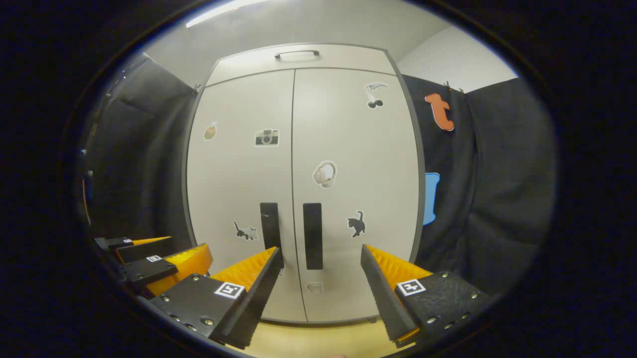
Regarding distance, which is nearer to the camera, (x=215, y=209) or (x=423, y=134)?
(x=215, y=209)

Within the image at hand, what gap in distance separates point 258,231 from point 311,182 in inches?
5.81

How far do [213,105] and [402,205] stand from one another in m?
0.49

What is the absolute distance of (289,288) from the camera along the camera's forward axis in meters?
0.28

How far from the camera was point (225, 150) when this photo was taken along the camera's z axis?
276 mm

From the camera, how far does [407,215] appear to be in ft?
0.94

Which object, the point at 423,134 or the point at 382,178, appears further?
the point at 423,134

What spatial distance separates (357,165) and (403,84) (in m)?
0.29

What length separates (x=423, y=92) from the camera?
1.839 ft

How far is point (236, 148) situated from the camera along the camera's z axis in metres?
0.28

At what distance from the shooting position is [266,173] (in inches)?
10.93

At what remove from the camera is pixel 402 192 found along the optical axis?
0.28 metres

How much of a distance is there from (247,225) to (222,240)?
3.20 inches

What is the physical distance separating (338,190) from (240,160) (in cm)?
19.4

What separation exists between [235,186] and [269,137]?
12.5 centimetres

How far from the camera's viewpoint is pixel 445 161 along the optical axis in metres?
0.55

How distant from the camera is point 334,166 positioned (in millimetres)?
282

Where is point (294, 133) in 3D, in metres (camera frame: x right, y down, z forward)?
(-0.047, -0.105, 0.280)

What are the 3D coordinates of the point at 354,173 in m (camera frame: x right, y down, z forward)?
(0.062, -0.019, 0.283)

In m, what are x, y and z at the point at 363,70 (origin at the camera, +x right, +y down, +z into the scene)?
(0.109, -0.317, 0.291)

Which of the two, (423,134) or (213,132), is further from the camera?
(423,134)
